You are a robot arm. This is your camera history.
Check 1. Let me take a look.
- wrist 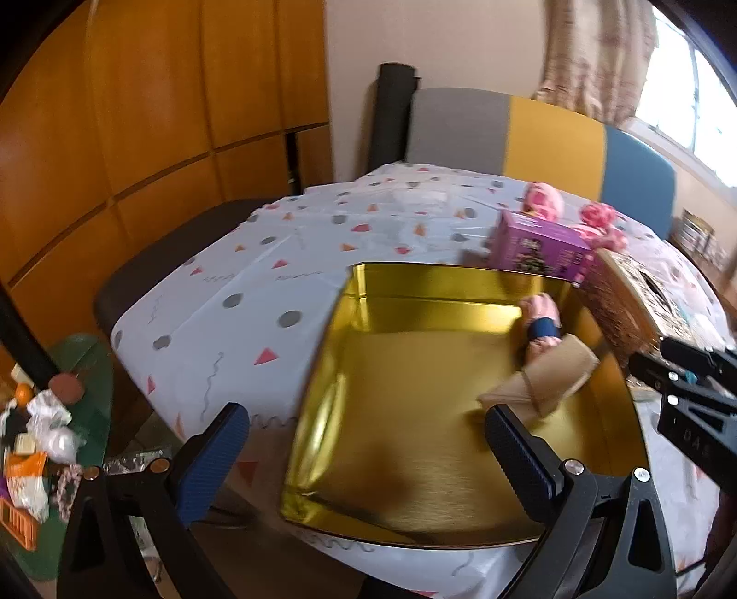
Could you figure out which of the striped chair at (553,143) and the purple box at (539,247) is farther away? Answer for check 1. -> the striped chair
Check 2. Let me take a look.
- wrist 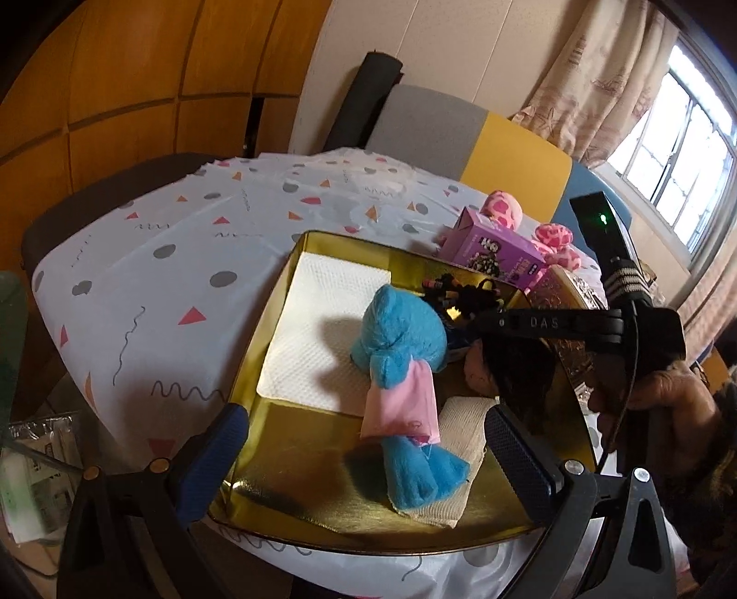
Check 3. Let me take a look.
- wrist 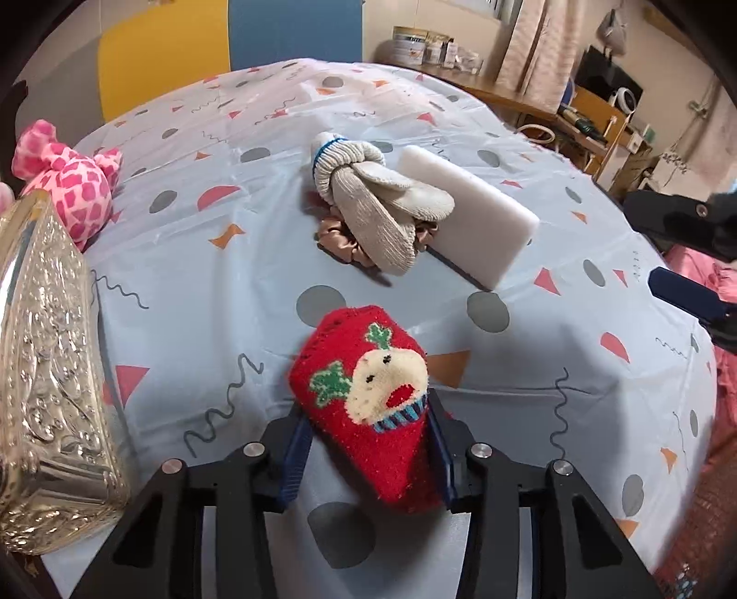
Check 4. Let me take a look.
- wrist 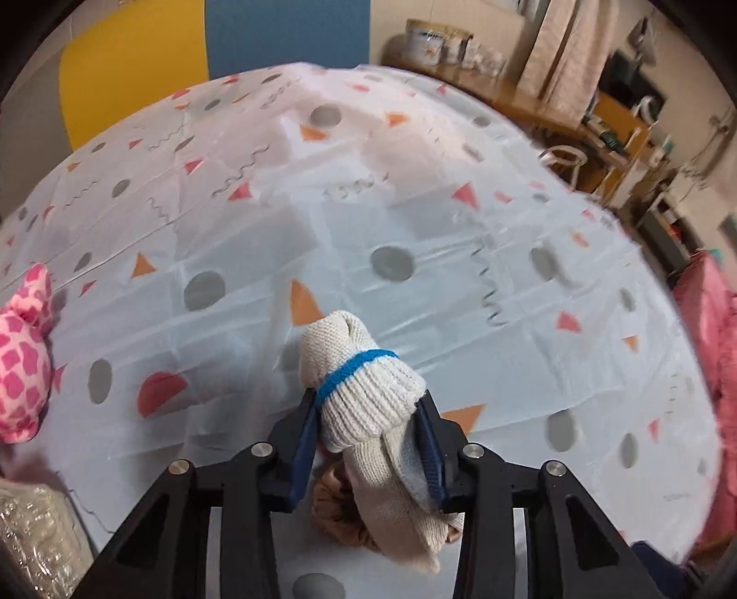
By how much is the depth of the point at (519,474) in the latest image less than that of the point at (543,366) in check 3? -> 78 mm
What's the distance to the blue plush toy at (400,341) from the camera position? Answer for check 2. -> 186 mm
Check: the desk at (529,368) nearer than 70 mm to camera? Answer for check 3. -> no
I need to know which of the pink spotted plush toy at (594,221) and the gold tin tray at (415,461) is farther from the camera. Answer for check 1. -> the pink spotted plush toy
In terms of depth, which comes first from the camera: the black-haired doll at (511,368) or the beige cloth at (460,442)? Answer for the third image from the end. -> the beige cloth
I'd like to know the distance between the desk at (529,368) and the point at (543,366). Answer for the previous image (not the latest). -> 12 mm
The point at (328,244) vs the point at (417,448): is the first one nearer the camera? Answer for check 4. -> no
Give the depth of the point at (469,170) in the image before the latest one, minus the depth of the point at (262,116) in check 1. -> -571 mm
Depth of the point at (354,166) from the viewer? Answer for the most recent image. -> 212 mm
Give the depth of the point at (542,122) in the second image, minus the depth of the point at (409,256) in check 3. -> 646 mm
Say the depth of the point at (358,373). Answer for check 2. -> 229 mm
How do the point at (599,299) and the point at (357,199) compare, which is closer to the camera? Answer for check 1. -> the point at (599,299)
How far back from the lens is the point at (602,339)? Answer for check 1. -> 218 mm
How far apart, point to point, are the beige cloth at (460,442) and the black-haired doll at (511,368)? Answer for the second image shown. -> 80 mm
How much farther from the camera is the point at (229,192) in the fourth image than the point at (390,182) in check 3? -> 47 mm
